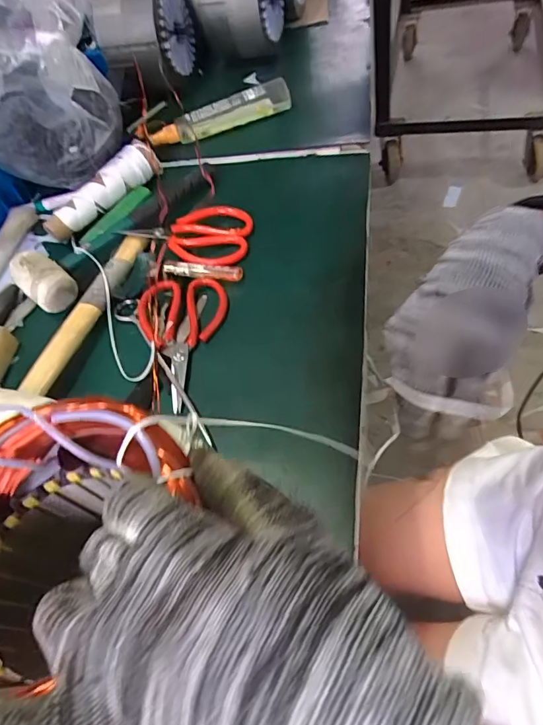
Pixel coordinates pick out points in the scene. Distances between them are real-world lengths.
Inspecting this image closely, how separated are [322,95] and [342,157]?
18.7 cm

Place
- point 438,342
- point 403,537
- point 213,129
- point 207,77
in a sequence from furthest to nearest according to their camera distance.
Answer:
1. point 207,77
2. point 213,129
3. point 403,537
4. point 438,342

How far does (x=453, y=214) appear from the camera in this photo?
4.976 ft

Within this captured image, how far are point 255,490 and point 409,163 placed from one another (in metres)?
1.700

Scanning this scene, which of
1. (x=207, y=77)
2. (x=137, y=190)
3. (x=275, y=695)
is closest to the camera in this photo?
(x=275, y=695)

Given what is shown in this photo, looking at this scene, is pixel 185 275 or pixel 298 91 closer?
pixel 185 275

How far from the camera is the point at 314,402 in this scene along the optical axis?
0.408 m

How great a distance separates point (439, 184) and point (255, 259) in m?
1.335

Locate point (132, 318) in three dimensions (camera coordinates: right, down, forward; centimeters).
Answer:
(-15.0, -4.8, 49.7)

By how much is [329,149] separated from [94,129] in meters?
0.299

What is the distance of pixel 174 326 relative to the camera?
47.6 cm

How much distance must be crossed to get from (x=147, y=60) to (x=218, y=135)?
165 millimetres

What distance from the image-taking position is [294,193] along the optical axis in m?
0.587

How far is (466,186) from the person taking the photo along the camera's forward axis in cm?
156.1

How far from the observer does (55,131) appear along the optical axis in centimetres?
54.2

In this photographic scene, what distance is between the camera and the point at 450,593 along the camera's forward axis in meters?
0.509

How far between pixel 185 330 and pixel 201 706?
37.5 cm

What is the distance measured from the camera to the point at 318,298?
19.61 inches

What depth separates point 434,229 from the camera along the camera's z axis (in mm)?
1500

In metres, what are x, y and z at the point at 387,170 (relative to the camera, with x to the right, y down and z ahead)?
(0.416, -0.686, 1.611)

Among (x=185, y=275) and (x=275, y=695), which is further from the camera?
(x=185, y=275)

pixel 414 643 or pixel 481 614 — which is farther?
pixel 481 614

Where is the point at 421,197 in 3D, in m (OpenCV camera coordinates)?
(0.530, -0.581, 1.584)
